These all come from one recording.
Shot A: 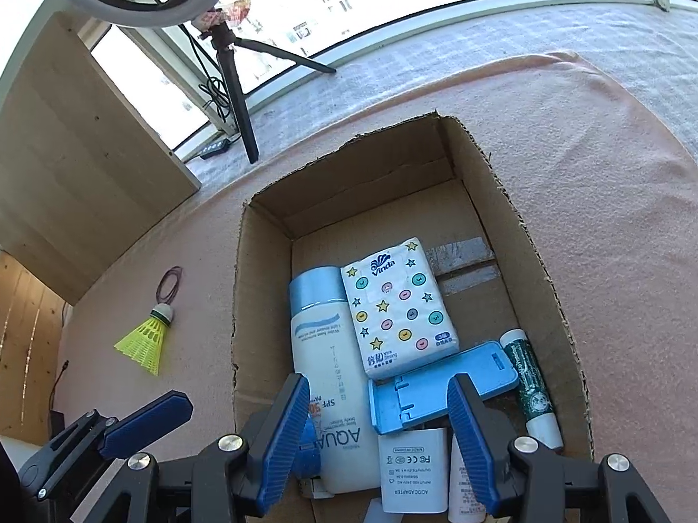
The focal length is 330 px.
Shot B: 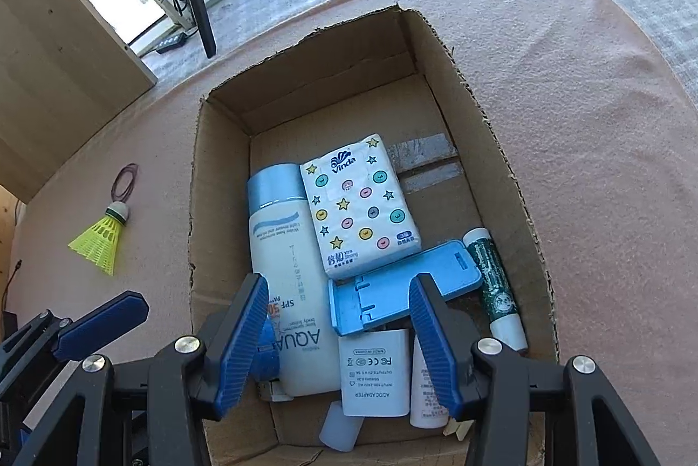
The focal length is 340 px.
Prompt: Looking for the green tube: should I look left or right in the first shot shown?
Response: right

